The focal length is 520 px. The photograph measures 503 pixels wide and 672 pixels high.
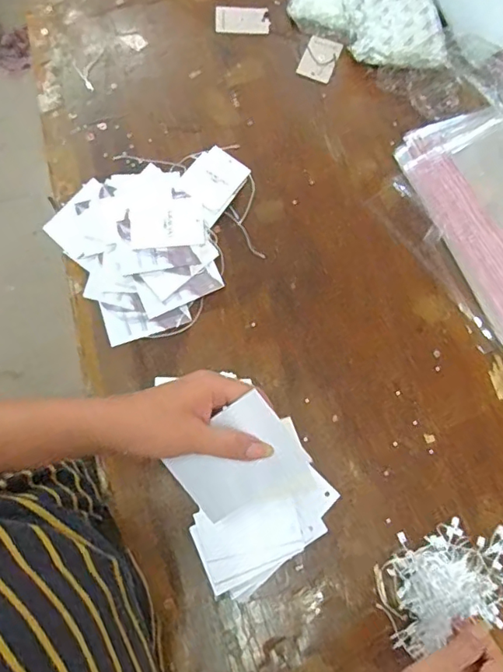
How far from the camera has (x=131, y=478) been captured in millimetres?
599

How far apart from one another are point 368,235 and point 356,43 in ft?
0.958

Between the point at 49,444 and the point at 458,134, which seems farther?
the point at 458,134

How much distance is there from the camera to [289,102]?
72.8cm

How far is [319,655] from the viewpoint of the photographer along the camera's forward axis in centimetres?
54.9

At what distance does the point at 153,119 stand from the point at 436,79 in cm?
40.9

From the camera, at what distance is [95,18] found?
75.2 centimetres

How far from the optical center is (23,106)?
1.526 m

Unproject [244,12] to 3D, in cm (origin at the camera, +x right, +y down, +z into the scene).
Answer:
(-1.1, -48.7, 75.6)

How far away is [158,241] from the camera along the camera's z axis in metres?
0.636

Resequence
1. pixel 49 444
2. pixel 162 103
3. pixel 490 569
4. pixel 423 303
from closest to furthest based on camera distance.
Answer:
pixel 49 444
pixel 490 569
pixel 423 303
pixel 162 103

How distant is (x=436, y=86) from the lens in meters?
0.717

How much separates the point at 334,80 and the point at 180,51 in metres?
0.231

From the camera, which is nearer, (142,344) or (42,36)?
(142,344)

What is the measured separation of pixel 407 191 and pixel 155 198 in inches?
13.13

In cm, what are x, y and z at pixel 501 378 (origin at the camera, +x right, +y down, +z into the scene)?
(30.4, 5.0, 62.4)

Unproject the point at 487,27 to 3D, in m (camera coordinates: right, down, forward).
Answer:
(0.329, -0.428, 0.687)

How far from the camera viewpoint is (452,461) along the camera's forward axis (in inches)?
23.68

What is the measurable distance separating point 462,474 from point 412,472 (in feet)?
0.190

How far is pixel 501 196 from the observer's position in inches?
27.28

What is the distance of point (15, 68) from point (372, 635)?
1713 millimetres

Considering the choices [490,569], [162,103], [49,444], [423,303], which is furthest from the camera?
[162,103]

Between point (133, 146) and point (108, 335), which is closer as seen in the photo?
point (108, 335)
